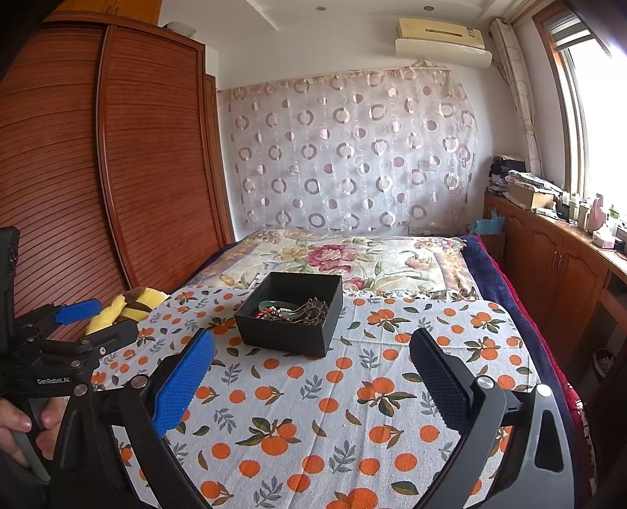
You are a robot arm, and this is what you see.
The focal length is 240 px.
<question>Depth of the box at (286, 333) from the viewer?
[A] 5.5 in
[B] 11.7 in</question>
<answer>[B]</answer>
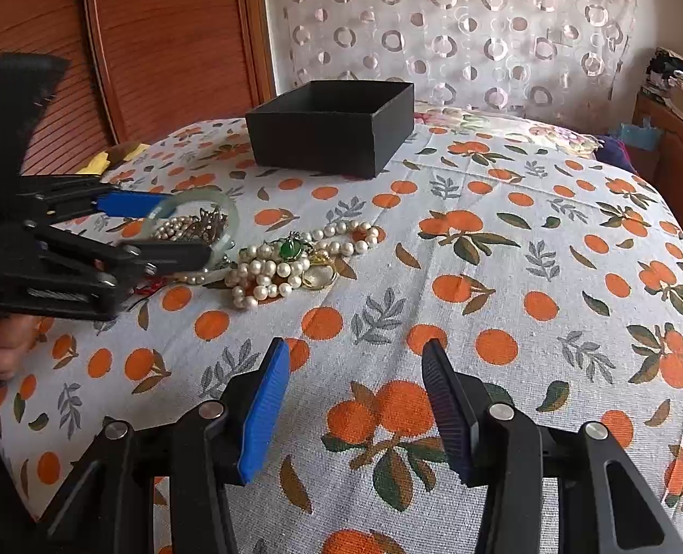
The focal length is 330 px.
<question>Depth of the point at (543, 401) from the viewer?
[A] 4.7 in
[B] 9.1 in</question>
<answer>[A]</answer>
